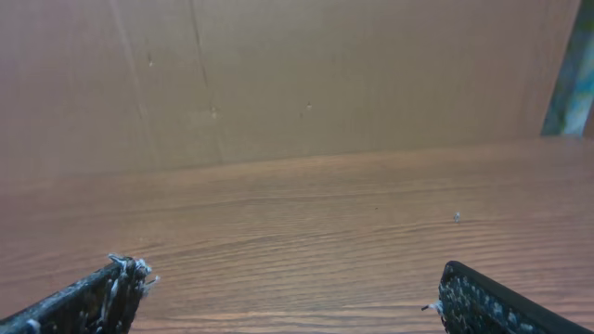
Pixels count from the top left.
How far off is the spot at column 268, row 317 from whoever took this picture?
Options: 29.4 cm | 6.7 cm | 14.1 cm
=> 29.4 cm
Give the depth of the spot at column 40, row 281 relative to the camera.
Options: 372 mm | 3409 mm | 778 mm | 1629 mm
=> 372 mm
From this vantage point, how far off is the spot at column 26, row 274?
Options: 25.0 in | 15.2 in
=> 15.2 in
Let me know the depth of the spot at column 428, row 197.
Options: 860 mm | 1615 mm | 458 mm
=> 458 mm
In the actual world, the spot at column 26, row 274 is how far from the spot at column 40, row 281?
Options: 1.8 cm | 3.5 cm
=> 3.5 cm
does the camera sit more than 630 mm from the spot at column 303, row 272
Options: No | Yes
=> No
